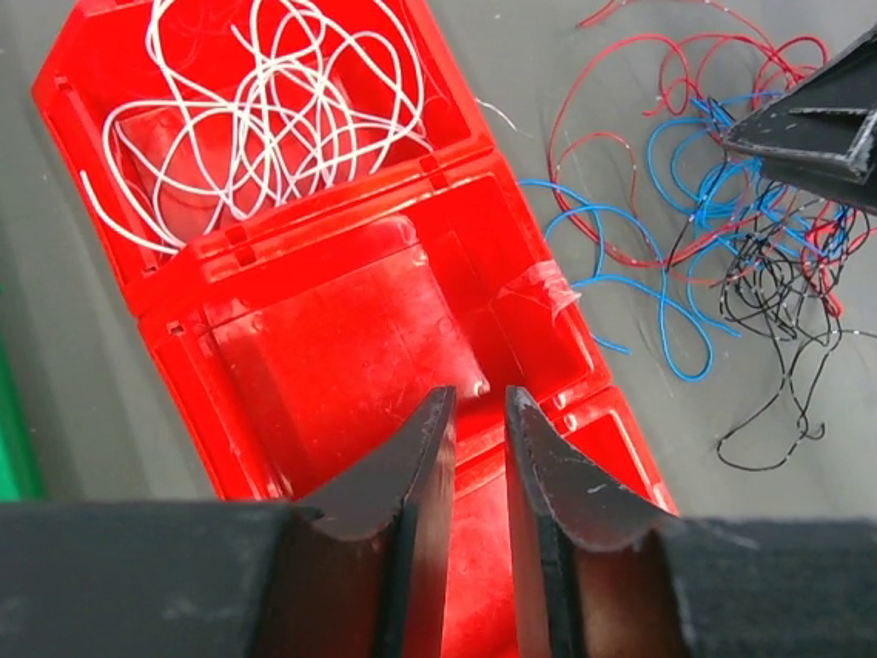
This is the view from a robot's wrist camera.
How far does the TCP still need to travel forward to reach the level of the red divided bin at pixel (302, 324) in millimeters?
About 124 mm.
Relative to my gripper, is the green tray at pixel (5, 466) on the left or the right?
Left.
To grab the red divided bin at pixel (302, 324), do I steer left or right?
Left.
